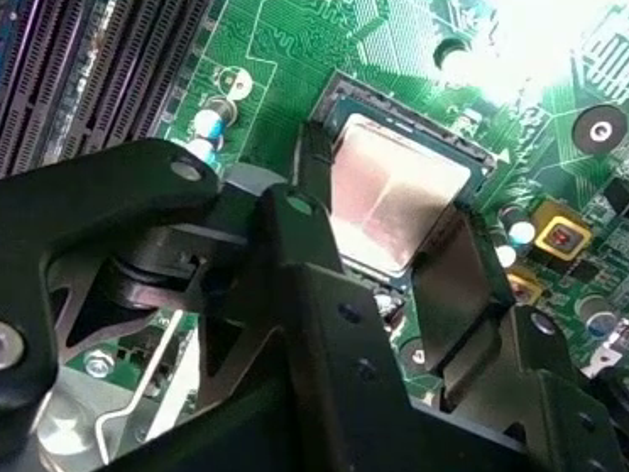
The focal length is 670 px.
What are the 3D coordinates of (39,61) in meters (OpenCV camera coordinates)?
(-0.055, -0.035, 0.136)

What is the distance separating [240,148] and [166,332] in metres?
0.054

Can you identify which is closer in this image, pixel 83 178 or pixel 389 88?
pixel 83 178

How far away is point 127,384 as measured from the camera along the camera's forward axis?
0.189 m

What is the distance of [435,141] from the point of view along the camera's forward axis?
0.149m

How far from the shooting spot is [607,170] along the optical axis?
0.154 metres

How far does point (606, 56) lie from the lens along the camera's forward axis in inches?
5.52

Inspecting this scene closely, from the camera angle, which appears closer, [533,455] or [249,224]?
[533,455]

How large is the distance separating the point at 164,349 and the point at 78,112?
6.6cm

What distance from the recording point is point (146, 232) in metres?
0.102

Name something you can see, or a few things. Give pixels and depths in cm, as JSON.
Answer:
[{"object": "cpu", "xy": [389, 192], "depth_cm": 15.2}]

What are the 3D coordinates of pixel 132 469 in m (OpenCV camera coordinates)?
(-0.017, 0.022, 0.063)

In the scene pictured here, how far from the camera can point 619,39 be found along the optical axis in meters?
0.138

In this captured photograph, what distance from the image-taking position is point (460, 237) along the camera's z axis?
0.479 ft

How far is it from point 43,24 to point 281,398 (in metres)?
0.095

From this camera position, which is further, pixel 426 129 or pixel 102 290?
pixel 426 129

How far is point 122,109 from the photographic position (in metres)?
0.144

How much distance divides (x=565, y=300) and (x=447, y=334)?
0.055m
